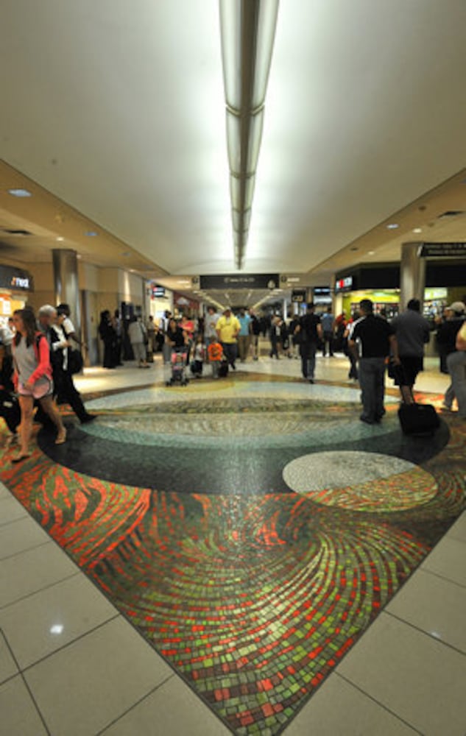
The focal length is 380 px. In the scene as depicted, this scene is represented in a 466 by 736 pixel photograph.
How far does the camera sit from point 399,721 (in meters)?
1.26

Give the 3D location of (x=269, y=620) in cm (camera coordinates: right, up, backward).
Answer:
(17, -115, -173)

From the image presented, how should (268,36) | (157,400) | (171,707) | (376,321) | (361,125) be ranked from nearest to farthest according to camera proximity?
(171,707)
(268,36)
(361,125)
(376,321)
(157,400)

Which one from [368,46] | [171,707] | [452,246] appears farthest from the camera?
[452,246]

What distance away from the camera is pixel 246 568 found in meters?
2.10

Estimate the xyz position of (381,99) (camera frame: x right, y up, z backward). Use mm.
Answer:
(1410, 2544, -3604)

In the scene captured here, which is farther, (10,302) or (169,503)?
(10,302)

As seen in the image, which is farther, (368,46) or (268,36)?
(368,46)

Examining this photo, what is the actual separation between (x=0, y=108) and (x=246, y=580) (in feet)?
14.8

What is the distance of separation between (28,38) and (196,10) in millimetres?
1250

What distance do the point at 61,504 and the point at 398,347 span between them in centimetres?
472

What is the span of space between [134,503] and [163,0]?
3452 millimetres

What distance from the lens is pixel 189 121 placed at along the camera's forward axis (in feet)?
13.1

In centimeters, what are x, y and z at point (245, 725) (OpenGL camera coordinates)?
(4, -121, -129)

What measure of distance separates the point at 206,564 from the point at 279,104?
406 cm

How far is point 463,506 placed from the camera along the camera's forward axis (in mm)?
2740

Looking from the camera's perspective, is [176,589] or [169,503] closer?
[176,589]

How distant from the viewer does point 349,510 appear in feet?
8.87

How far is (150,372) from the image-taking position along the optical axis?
11352 mm

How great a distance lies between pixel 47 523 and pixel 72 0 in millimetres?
3438

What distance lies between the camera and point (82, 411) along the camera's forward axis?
5316mm

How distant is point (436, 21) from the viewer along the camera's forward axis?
266 centimetres

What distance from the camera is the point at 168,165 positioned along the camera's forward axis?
5.05 metres
